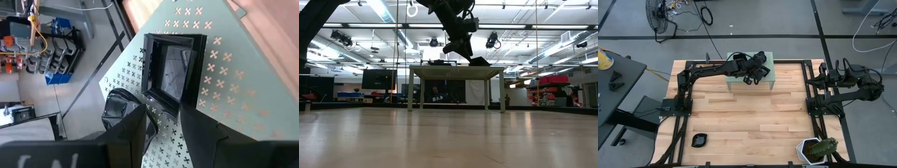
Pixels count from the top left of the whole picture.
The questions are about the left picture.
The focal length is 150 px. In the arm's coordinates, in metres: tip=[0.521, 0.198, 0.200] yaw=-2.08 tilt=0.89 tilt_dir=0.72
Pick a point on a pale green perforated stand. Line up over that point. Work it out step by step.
Pale green perforated stand: pixel (224, 93)
Spot straight below the gripper: (201, 103)
Error right in the image ≈ 0.021 m
Error up in the image ≈ 0.011 m
Image right, in the arm's axes = (cos(yaw), sin(yaw)) = (cos(-2.08), sin(-2.08)) = (-0.487, -0.873)
Image up, in the arm's axes = (-sin(yaw), cos(yaw)) = (0.873, -0.487)
Move = error right · image right + error up · image up = 0.021 · (-0.487, -0.873) + 0.011 · (0.873, -0.487) = (-0.001, -0.024) m
Goal = tip + move = (0.521, 0.198) + (-0.001, -0.024) = (0.520, 0.174) m
Distance to move = √((-0.001)² + (-0.024)²) = 0.024 m
Lined up to begin with (within 0.02 m)? 0.024 ≥ 0.02, so no
